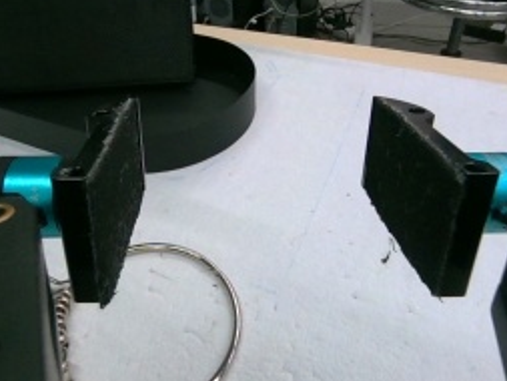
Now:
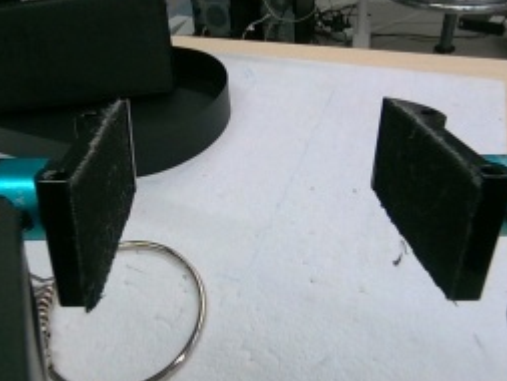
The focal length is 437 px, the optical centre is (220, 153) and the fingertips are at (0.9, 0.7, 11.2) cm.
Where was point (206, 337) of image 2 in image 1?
[243, 355]
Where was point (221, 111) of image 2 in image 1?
[247, 106]
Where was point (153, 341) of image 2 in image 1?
[183, 358]
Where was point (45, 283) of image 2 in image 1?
[61, 286]
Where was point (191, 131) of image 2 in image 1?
[214, 126]
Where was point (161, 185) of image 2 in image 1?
[184, 183]
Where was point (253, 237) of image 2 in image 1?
[288, 245]
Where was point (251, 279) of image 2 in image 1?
[288, 292]
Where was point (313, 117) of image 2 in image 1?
[344, 118]
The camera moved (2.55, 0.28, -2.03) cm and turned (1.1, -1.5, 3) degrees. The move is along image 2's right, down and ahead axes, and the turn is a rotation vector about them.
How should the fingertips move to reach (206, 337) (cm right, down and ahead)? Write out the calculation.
In image 1: (243, 355)
Lens distortion: small
Without the rotation = (243, 355) rotated by (-1.1, 1.5, -3) degrees = (266, 364)
Disparity in x = 266 − 206 = 60 px
Pixels from centre = 266 − 220 = 46 px
Depth = (focal length × move right − pixels from centre × move ahead) ÷ disparity = (437 × 2.55 − 46 × (-2.03)) ÷ 60 = (1114.35 − (-93.38)) ÷ 60 = 1207.73 ÷ 60 = 20.1 cm
Right of the camera = (x − centre x) × depth ÷ focal length = (206 − 220) × 20.1 ÷ 437 = -0.6 cm
Down from the camera = (y − centre y) × depth ÷ focal length = (337 − 153) × 20.1 ÷ 437 = 8.5 cm
Offset = (right, down, depth) − fingertips = (-0.6, 8.5, 20.1) − (0.9, 0.7, 11.2) = (-1.5, 7.8, 8.9) cm
Between the fingers? no
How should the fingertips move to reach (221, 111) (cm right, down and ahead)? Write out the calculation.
In image 1: (247, 106)
Lens distortion: small
Without the rotation = (247, 106) rotated by (-1.1, 1.5, -3) degrees = (256, 113)
Disparity in x = 256 − 221 = 35 px
Pixels from centre = 256 − 220 = 36 px
Depth = (focal length × move right − pixels from centre × move ahead) ÷ disparity = (437 × 2.55 − 36 × (-2.03)) ÷ 35 = (1114.35 − (-73.08)) ÷ 35 = 1187.43 ÷ 35 = 33.9 cm
Right of the camera = (x − centre x) × depth ÷ focal length = (221 − 220) × 33.9 ÷ 437 = 0.1 cm
Down from the camera = (y − centre y) × depth ÷ focal length = (111 − 153) × 33.9 ÷ 437 = -3.3 cm
Offset = (right, down, depth) − fingertips = (0.1, -3.3, 33.9) − (0.9, 0.7, 11.2) = (-0.8, -4.0, 22.7) cm
Between the fingers? no
